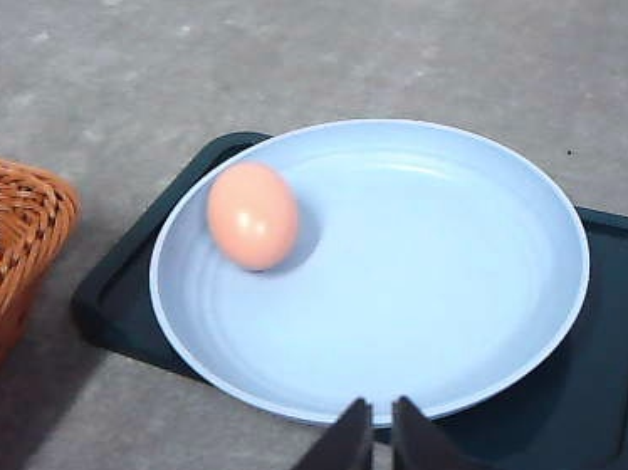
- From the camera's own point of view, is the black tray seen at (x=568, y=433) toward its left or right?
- Right.
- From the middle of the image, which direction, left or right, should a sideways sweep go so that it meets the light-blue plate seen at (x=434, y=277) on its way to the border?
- Right.
